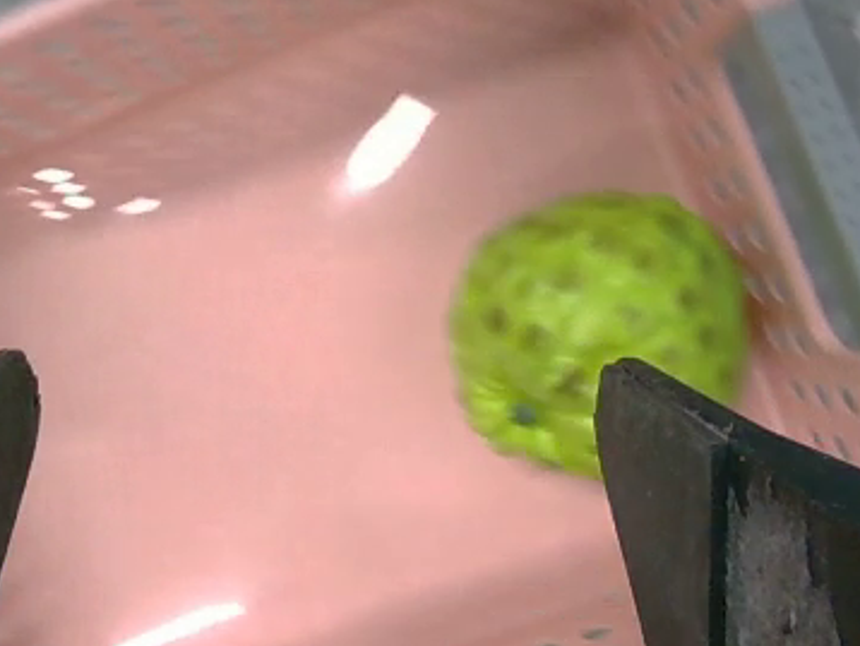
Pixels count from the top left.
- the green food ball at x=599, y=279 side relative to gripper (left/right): Right.
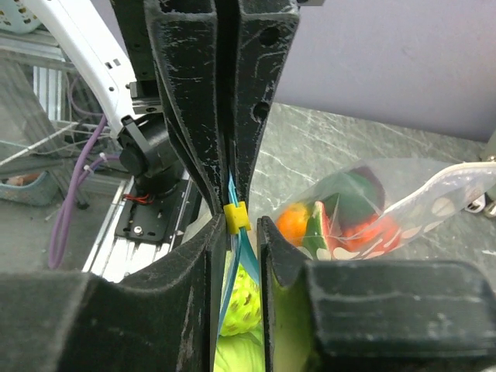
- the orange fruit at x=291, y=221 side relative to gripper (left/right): Right.
